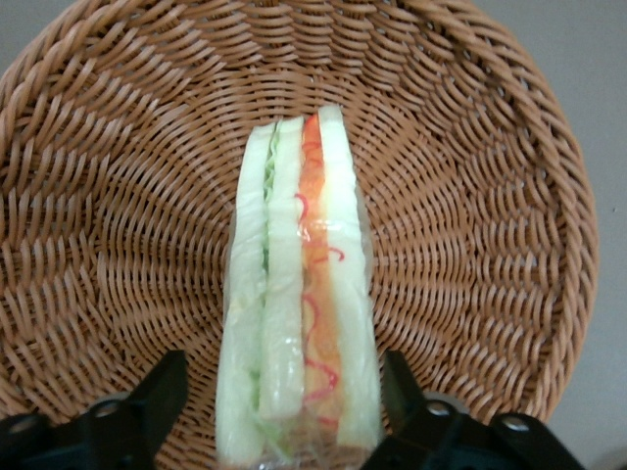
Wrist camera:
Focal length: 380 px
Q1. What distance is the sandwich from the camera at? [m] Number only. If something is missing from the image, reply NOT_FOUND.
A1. 0.131

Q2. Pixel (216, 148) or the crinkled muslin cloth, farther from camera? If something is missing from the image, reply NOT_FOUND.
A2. NOT_FOUND

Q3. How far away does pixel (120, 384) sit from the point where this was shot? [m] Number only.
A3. 0.213

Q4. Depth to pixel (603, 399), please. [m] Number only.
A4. 0.250

